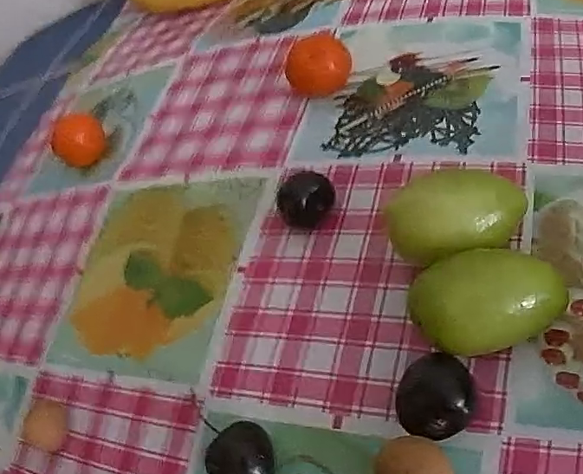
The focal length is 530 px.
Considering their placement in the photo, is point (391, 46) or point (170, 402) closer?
point (170, 402)

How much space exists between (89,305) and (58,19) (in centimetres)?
56.7

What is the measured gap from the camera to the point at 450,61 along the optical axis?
0.932 ft

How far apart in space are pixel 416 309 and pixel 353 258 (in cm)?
5.9

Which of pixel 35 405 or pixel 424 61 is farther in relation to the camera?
pixel 424 61

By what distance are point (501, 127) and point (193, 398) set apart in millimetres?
190

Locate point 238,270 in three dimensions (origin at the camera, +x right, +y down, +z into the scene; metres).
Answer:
(-0.025, 0.015, 0.252)

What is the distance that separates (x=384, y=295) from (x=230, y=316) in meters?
0.07

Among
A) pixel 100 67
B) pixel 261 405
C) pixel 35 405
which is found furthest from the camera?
pixel 100 67

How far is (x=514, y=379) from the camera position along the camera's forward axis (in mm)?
173

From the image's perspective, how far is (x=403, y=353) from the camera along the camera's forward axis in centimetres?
19.6

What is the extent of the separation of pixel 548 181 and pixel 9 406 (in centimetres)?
31.0

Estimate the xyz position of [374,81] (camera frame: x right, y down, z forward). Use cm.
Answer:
(4.4, -9.1, 29.7)

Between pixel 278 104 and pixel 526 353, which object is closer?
pixel 526 353

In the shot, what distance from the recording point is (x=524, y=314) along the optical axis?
0.525 ft

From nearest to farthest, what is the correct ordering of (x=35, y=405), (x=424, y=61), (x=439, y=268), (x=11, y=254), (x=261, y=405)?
(x=439, y=268) < (x=261, y=405) < (x=35, y=405) < (x=424, y=61) < (x=11, y=254)

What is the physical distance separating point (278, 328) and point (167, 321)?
0.06 metres

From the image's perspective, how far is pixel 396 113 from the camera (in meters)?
0.27

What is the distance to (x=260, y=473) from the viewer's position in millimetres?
175

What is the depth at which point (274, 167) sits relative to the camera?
284 mm

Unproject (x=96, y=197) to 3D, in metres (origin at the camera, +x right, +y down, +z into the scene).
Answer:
(-0.130, -0.031, 0.340)

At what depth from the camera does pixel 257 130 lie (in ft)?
1.01

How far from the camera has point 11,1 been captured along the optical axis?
2.137ft
